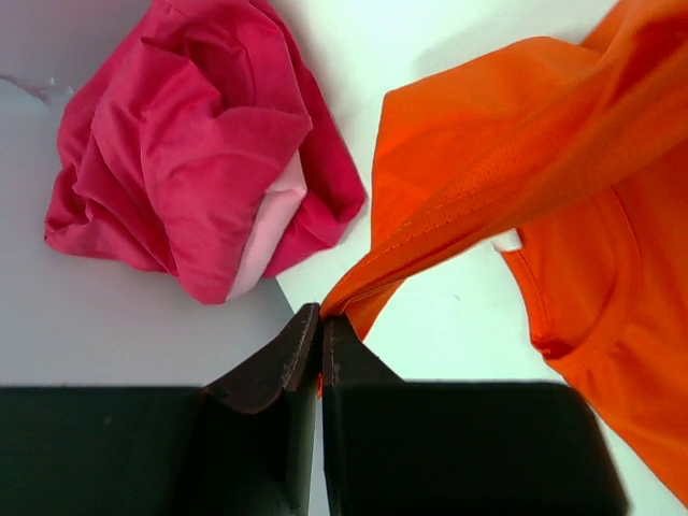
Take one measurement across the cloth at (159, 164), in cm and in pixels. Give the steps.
Actual size ≈ 25.2 cm
Endpoints: (45, 223), (316, 85)
Apparent size = √((316 - 45)² + (223 - 85)²) = 304 px
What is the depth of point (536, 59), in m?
0.218
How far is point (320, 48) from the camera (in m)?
0.336
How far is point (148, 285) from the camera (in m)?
0.401
